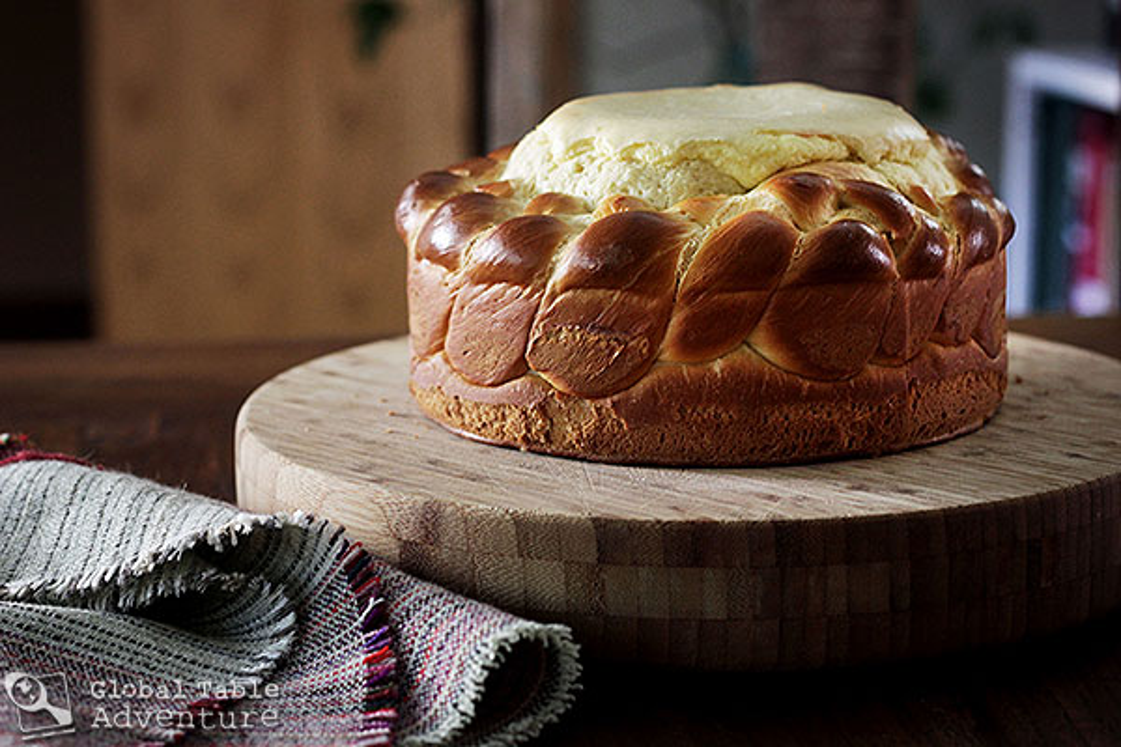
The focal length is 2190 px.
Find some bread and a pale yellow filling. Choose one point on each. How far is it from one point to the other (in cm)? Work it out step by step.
Bread: pixel (710, 281), depth: about 82.2 cm
Pale yellow filling: pixel (716, 140), depth: about 86.6 cm
Gap in the image plane: about 5.8 cm
Depth gap = 86.6 - 82.2 = 4.4 cm
Distance = sqrt(gap in the image plane^2 + depth gap^2) = sqrt(5.8^2 + 4.4^2) = 7.3 cm
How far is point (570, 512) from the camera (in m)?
0.776
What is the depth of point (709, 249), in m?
0.824
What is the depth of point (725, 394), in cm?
83.8
